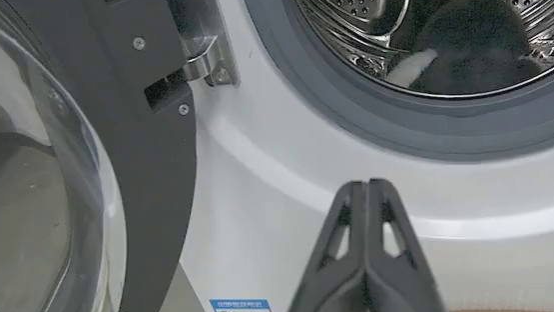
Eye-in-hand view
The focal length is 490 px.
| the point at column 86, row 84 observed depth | 34.3 cm |
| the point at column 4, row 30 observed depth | 29.8 cm |
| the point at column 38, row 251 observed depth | 36.1 cm |
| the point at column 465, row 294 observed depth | 51.3 cm |
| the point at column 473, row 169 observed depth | 44.8 cm |
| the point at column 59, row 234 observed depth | 35.9 cm |
